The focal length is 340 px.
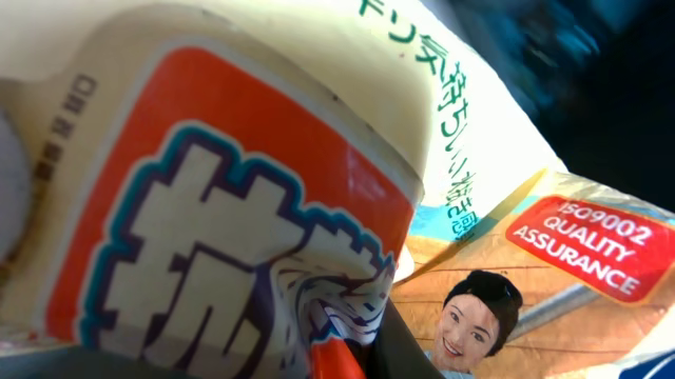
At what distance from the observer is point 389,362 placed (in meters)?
0.060

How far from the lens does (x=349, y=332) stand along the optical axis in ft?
0.235

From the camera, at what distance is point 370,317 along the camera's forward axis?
0.232 ft
